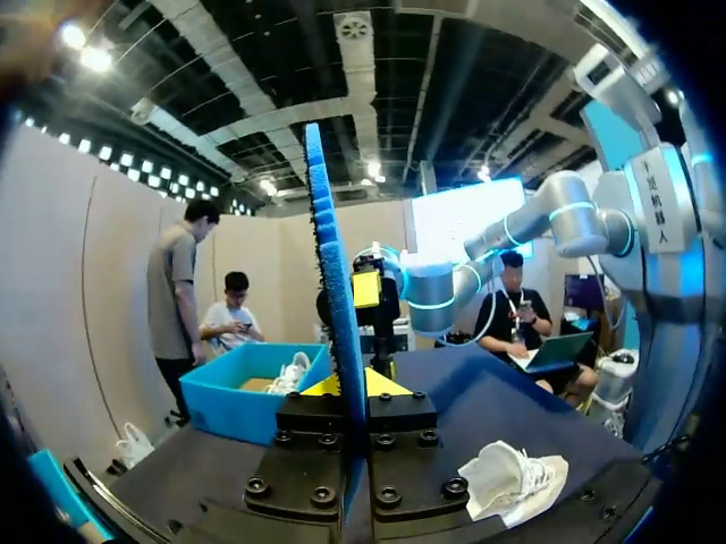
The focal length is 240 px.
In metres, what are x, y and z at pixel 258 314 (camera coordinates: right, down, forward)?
(-1.160, 0.420, 2.516)

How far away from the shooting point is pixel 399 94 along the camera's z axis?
367.4 centimetres

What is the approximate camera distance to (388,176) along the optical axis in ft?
20.94

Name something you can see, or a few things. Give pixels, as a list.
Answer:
- insole (335, 285)
- shoe (511, 483)

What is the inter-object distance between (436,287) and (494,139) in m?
6.38

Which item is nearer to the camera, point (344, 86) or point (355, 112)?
point (344, 86)

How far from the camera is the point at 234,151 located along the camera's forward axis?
486.1cm

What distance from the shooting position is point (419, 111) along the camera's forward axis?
162.02 inches

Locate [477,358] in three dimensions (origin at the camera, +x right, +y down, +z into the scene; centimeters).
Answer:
(46.6, 32.7, 84.5)

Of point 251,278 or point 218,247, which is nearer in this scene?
point 218,247

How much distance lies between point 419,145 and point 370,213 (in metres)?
4.10

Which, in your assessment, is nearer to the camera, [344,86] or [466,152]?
[344,86]

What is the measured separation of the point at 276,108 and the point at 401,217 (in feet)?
12.08

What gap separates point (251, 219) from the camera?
2.46m

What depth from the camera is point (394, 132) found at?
4.80 m

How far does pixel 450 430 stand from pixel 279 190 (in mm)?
7359

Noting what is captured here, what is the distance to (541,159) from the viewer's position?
429.5cm

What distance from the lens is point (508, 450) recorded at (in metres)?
0.17
